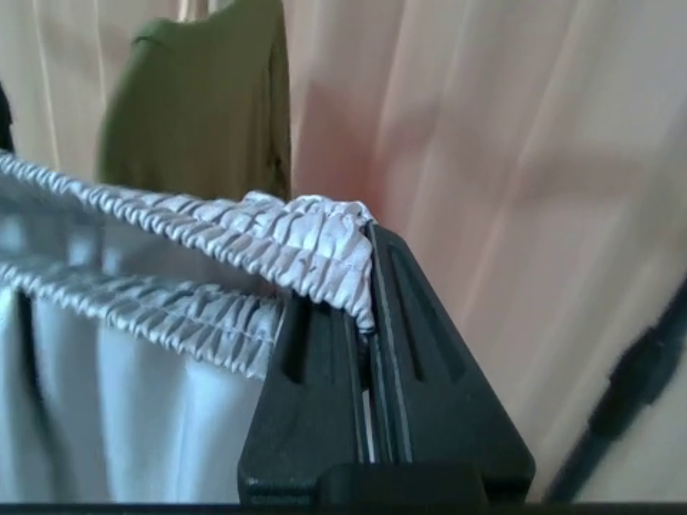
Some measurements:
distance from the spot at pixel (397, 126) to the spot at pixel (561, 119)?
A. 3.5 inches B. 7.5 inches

B

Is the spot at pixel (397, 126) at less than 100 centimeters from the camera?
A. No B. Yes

B

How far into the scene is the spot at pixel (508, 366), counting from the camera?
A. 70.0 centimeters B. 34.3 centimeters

A

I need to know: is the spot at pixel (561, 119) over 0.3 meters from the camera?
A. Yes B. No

A

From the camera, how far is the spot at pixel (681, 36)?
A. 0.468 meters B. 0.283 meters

A

